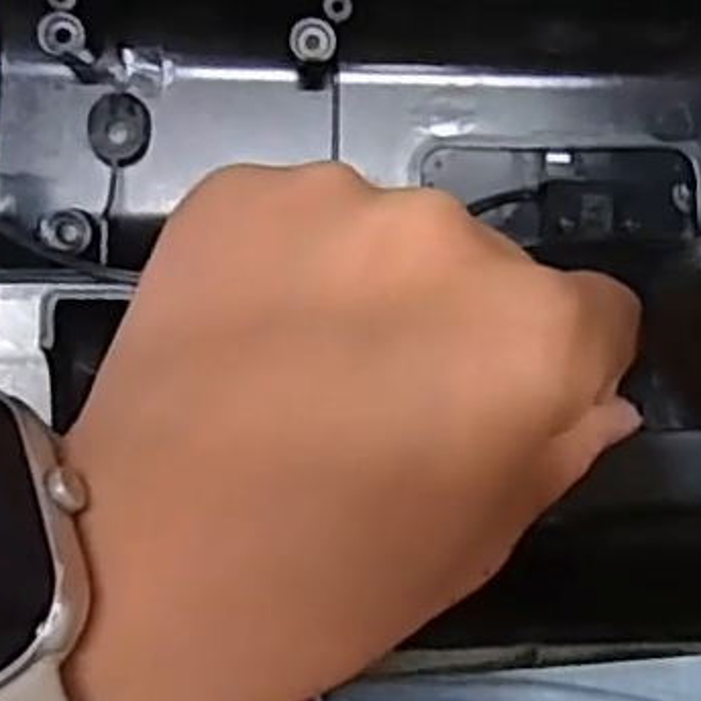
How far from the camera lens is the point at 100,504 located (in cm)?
17.6

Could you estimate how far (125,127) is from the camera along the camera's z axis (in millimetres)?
242

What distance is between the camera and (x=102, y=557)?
0.173 metres

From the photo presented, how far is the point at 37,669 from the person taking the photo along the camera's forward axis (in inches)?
6.31

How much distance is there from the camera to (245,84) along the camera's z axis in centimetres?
25.0

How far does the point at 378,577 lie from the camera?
0.172 metres

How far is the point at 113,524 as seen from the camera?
0.572 ft
